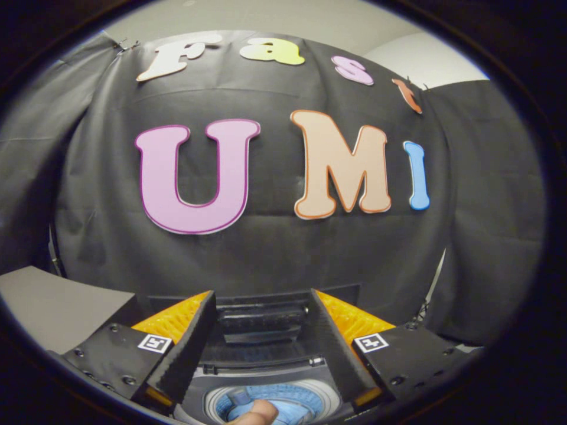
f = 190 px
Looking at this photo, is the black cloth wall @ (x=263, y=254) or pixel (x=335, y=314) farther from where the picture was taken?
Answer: The black cloth wall @ (x=263, y=254)
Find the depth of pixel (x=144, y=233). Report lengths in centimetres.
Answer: 36.1 cm
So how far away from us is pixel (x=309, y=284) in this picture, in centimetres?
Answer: 46.2 cm
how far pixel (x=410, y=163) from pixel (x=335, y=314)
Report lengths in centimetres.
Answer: 67.2 cm
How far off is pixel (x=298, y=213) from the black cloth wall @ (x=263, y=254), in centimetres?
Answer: 13.4 cm
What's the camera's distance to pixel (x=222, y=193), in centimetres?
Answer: 40.3 cm
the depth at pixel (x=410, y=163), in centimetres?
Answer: 55.1 cm
